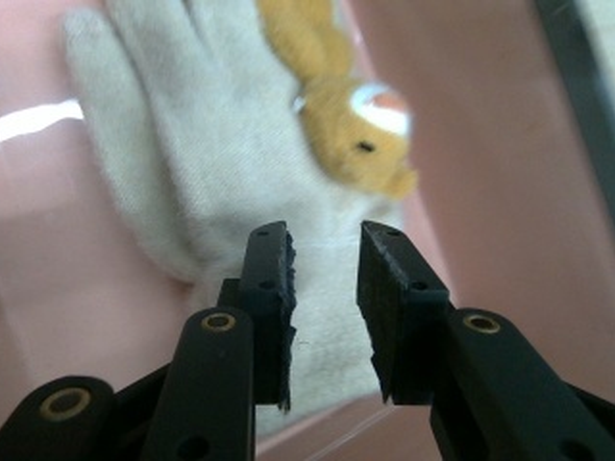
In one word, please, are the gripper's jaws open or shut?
Open
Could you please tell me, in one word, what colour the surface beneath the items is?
Pink
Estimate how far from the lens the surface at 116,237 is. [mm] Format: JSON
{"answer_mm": 149}
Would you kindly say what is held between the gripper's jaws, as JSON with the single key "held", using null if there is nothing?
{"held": null}
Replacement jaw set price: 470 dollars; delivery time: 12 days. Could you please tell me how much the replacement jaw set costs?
470 dollars
